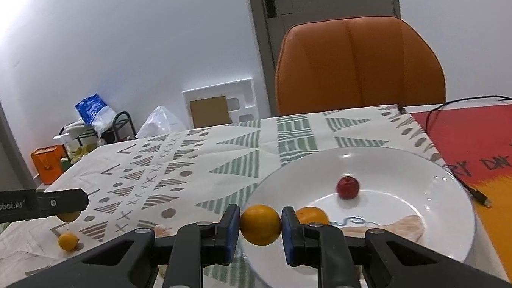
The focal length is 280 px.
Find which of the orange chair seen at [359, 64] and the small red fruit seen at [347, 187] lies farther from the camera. orange chair
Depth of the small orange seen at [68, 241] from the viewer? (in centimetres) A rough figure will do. 28
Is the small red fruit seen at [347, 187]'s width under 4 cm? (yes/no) Yes.
